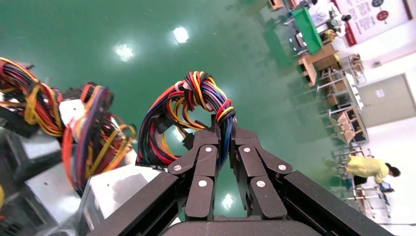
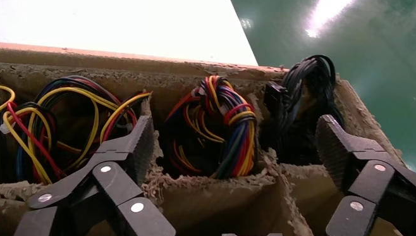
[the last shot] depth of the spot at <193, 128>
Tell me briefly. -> Maybe 22.6 cm.
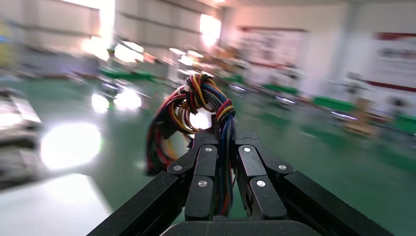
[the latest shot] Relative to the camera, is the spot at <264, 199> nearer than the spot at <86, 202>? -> Yes.
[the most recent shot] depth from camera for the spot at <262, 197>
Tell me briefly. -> 8.1 cm or so.
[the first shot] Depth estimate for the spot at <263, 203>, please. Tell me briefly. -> Estimated at 7.8 cm.
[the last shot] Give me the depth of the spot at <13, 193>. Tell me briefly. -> Around 81.9 cm.
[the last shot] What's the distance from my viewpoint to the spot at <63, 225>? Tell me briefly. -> About 72.4 cm.
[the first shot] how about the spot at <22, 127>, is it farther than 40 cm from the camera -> No.
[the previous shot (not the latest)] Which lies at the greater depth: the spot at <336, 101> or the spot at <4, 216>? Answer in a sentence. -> The spot at <336, 101> is farther.
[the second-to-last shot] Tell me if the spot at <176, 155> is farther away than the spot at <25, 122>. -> Yes.
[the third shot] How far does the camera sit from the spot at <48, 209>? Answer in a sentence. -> It's about 77.2 cm away.
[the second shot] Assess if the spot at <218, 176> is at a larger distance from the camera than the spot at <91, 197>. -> Yes.
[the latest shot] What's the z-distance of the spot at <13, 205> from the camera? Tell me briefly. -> About 76.7 cm.
